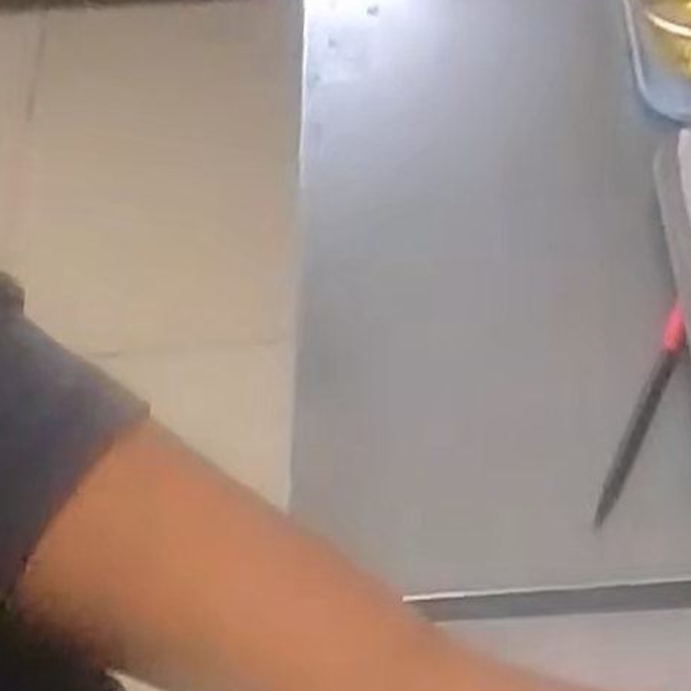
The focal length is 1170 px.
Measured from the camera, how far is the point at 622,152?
67.1 centimetres

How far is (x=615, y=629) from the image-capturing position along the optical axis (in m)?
0.496

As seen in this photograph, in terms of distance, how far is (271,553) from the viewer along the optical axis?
0.365 m

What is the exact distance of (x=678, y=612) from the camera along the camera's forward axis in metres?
0.497

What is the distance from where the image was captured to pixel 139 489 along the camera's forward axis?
1.130 feet

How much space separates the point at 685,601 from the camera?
499mm

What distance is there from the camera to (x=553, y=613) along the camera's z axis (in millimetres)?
504

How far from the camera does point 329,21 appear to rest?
3.494ft

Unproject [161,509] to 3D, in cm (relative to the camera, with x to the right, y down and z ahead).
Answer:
(-5.2, 4.8, 34.9)

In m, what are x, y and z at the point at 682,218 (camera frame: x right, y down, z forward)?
(0.183, -0.069, 0.620)

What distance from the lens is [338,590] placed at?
36.9 centimetres

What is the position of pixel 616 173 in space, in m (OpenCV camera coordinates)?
(0.154, -0.098, 0.656)
